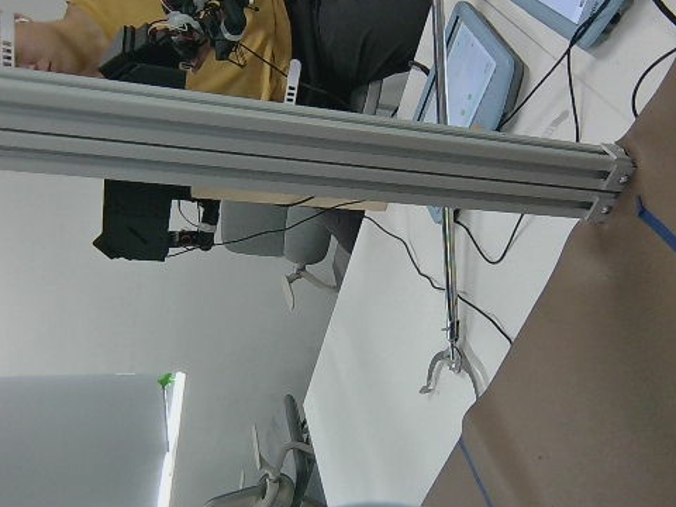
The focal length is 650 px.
Prompt: what is distance between the surface at (454, 35) and the surface at (104, 89)
Answer in millimeters.
Response: 739 mm

Prompt: what is distance between the surface at (275, 176) and the surface at (364, 331)
Answer in millimeters.
Response: 962 mm

Prompt: what is distance between the surface at (95, 28) and the surface at (503, 48)
Answer in millimeters.
Response: 950 mm

Prompt: Need depth of the surface at (95, 28) from the camera. Answer in millimeters.
Response: 1442 mm

Prompt: Say the depth of the surface at (364, 331). Answer in millimeters.
Response: 1413 mm

